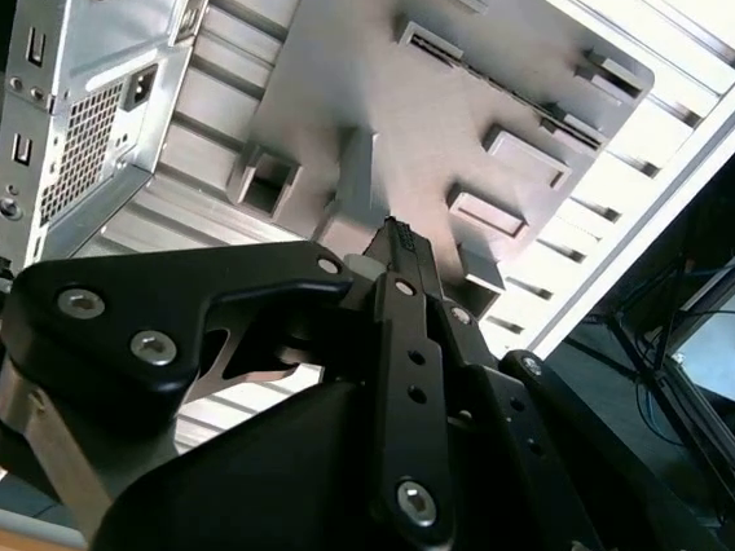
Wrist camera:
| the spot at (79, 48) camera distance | 17 cm. |
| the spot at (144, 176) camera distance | 35 cm. |
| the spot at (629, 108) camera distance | 33 cm. |
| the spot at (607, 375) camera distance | 145 cm. |
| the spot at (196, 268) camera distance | 10 cm. |
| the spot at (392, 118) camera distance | 34 cm. |
